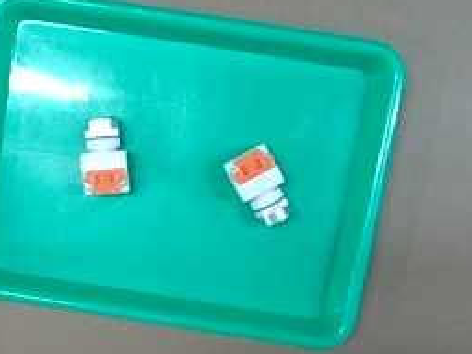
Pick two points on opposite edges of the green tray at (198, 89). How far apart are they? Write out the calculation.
Physical span ≈ 24.9 cm
Opposite edges: (155, 320), (201, 15)
Span in pixels = √((201 - 155)² + (320 - 15)²) = 308 px
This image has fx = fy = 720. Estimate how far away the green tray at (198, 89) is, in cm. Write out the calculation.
Distance = focal length · physical span / span in pixels = 720 · 24.9 / 308 = 58.2 cm
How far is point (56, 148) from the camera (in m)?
0.60
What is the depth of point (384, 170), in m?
0.58
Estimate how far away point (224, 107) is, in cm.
59.4
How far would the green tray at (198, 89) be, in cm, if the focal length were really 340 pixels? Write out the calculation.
Distance = focal length · physical span / span in pixels = 340 · 24.9 / 308 = 27.5 cm
